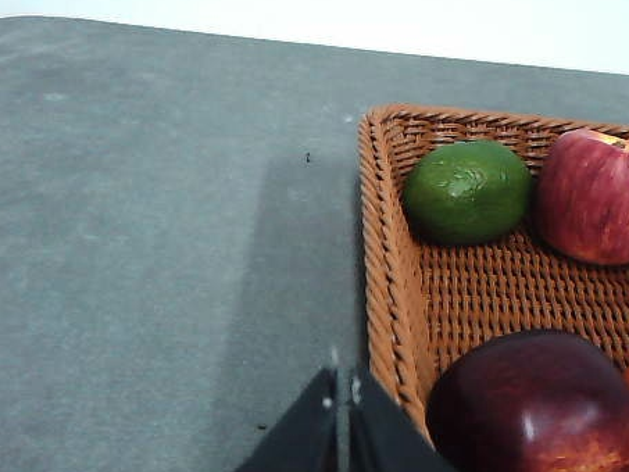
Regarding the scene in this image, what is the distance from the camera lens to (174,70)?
0.608 metres

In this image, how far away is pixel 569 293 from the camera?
332 mm

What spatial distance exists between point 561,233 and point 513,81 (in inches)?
14.61

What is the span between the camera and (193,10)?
70.2 cm

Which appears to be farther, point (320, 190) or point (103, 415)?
point (320, 190)

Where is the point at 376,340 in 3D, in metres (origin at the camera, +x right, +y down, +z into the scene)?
(0.021, 0.036, 0.215)

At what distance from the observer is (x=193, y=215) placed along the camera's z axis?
391 millimetres

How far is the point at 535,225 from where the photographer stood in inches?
14.31

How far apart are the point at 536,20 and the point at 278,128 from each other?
1.178 feet

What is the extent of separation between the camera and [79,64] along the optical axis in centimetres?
59.9

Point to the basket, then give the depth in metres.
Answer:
(390, 292), 0.236 metres

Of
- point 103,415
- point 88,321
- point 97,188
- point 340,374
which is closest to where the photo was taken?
point 103,415

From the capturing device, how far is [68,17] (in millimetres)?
714

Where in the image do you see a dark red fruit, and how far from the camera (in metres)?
[536,419], 0.187 metres

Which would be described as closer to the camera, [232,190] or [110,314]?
[110,314]

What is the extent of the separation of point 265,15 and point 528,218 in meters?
0.439

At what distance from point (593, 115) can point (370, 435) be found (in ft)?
1.897

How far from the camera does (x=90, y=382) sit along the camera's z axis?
0.275 m

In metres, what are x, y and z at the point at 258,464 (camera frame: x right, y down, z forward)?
(-0.008, 0.032, 0.090)
